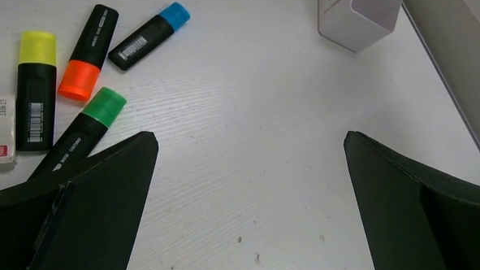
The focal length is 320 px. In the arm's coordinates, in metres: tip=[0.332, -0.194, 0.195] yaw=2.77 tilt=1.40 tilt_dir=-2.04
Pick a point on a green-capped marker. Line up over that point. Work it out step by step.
Green-capped marker: pixel (91, 124)
Where the gripper would land: (155, 201)
Gap right in the picture ≈ -0.067 m
Gap up in the picture ≈ 0.054 m
Picture right, in the arm's axes = (cos(yaw), sin(yaw)) = (cos(2.77), sin(2.77)) = (-0.932, 0.363)
Picture up, in the arm's axes = (-sin(yaw), cos(yaw)) = (-0.363, -0.932)
Move = gap right × picture right + gap up × picture up = -0.067 × (-0.932, 0.363) + 0.054 × (-0.363, -0.932) = (0.043, -0.075) m
New position = tip + move = (0.332, -0.194) + (0.043, -0.075) = (0.375, -0.269) m
Distance to move = √(0.043² + (-0.075)²) = 0.086 m
Lined up before the move (within 0.02 m)? 0.086 ≥ 0.02, so no
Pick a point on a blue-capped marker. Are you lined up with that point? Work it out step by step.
Blue-capped marker: pixel (163, 24)
Where the gripper would land: (155, 201)
Gap right in the picture ≈ -0.024 m, after correcting for the viewing angle (in raw pixels, the point is right of the landing spot)
Gap up in the picture ≈ 0.181 m
Picture right, in the arm's axes = (cos(yaw), sin(yaw)) = (cos(2.77), sin(2.77)) = (-0.932, 0.363)
Picture up, in the arm's axes = (-sin(yaw), cos(yaw)) = (-0.363, -0.932)
Move = gap right × picture right + gap up × picture up = -0.024 × (-0.932, 0.363) + 0.181 × (-0.363, -0.932) = (-0.043, -0.177) m
New position = tip + move = (0.332, -0.194) + (-0.043, -0.177) = (0.289, -0.371) m
Distance to move = √((-0.043)² + (-0.177)²) = 0.182 m
Lined up (within 0.02 m)? 0.182 ≥ 0.02, so no
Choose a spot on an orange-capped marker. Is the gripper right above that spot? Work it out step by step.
Orange-capped marker: pixel (89, 54)
Where the gripper would land: (155, 201)
Gap right in the picture ≈ -0.084 m
Gap up in the picture ≈ 0.122 m
Picture right, in the arm's axes = (cos(yaw), sin(yaw)) = (cos(2.77), sin(2.77)) = (-0.932, 0.363)
Picture up, in the arm's axes = (-sin(yaw), cos(yaw)) = (-0.363, -0.932)
Move = gap right × picture right + gap up × picture up = -0.084 × (-0.932, 0.363) + 0.122 × (-0.363, -0.932) = (0.034, -0.144) m
New position = tip + move = (0.332, -0.194) + (0.034, -0.144) = (0.366, -0.338) m
Distance to move = √(0.034² + (-0.144)²) = 0.148 m
Lined up (within 0.02 m)? 0.148 ≥ 0.02, so no
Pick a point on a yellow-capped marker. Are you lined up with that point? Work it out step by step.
Yellow-capped marker: pixel (36, 66)
Where the gripper would land: (155, 201)
Gap right in the picture ≈ -0.119 m
Gap up in the picture ≈ 0.095 m
Picture right, in the arm's axes = (cos(yaw), sin(yaw)) = (cos(2.77), sin(2.77)) = (-0.932, 0.363)
Picture up, in the arm's axes = (-sin(yaw), cos(yaw)) = (-0.363, -0.932)
Move = gap right × picture right + gap up × picture up = -0.119 × (-0.932, 0.363) + 0.095 × (-0.363, -0.932) = (0.076, -0.132) m
New position = tip + move = (0.332, -0.194) + (0.076, -0.132) = (0.408, -0.326) m
Distance to move = √(0.076² + (-0.132)²) = 0.152 m
Lined up (within 0.02 m)? 0.152 ≥ 0.02, so no
